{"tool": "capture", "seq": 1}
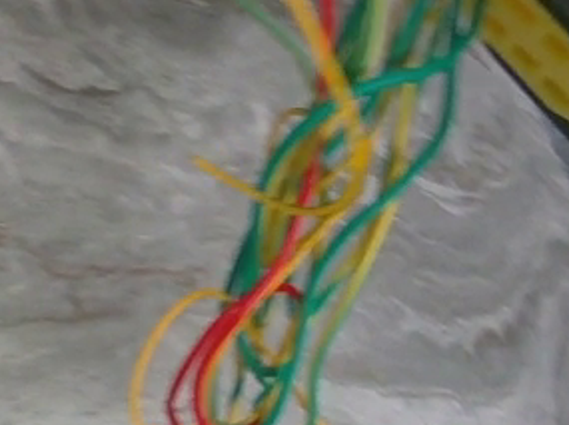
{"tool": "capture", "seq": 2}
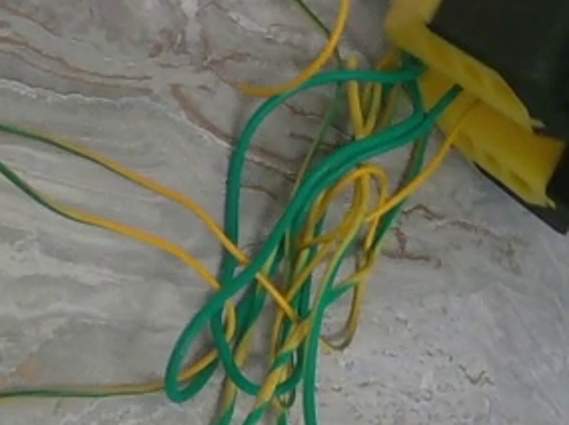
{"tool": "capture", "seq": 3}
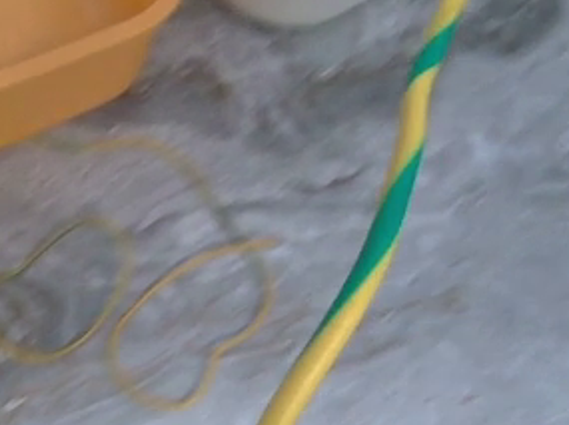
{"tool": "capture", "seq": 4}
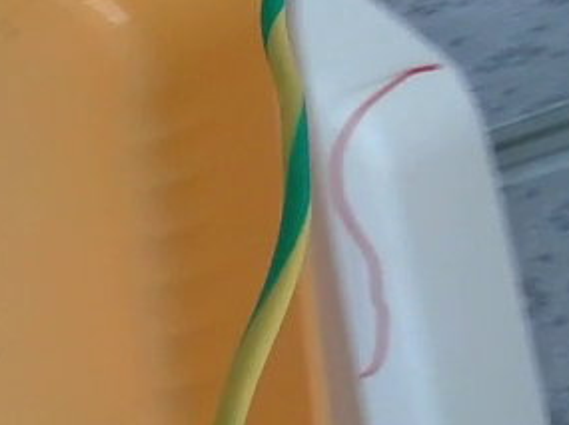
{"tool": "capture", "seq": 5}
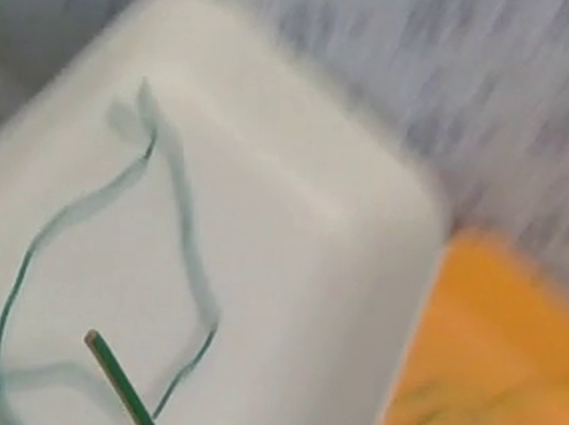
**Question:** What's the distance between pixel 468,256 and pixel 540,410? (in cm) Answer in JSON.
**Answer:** {"estimate_cm": 15.0}

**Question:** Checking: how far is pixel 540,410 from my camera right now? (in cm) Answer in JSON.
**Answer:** {"estimate_cm": 63.1}

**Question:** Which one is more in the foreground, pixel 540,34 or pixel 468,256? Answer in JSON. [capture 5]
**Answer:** {"estimate": "pixel 540,34"}

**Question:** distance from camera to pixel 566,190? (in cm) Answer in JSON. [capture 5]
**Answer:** {"estimate_cm": 57.3}

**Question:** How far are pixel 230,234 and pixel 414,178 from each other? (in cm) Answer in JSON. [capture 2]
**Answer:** {"estimate_cm": 7.4}

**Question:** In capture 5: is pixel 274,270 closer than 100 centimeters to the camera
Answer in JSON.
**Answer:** {"estimate": true}

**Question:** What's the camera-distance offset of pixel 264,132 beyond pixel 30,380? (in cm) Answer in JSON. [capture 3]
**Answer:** {"estimate_cm": 9.9}

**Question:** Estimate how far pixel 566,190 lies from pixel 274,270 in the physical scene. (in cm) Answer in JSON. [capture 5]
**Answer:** {"estimate_cm": 20.9}

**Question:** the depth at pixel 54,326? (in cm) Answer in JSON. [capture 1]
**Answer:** {"estimate_cm": 24.5}

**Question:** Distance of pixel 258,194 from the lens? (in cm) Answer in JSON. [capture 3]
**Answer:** {"estimate_cm": 39.0}

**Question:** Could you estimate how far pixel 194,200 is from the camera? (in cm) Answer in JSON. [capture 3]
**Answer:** {"estimate_cm": 37.8}

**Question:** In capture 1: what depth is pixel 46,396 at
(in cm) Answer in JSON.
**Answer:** {"estimate_cm": 23.4}

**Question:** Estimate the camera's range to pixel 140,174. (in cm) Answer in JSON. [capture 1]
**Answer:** {"estimate_cm": 29.8}

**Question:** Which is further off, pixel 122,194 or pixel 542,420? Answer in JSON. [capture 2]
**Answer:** {"estimate": "pixel 542,420"}

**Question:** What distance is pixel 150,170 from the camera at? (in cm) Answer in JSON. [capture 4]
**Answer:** {"estimate_cm": 33.8}

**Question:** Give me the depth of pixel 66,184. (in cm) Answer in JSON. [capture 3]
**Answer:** {"estimate_cm": 36.3}

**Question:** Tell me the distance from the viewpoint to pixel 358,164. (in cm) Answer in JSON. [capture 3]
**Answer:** {"estimate_cm": 41.6}

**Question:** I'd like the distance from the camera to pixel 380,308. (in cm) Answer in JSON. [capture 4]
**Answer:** {"estimate_cm": 52.3}

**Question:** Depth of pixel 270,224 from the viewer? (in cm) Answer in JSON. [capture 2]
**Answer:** {"estimate_cm": 22.3}

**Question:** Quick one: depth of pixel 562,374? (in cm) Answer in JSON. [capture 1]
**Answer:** {"estimate_cm": 46.1}

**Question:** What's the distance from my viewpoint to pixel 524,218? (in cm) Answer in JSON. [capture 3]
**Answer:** {"estimate_cm": 42.9}

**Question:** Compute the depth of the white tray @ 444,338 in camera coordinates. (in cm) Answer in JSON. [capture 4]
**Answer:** {"estimate_cm": 54.5}

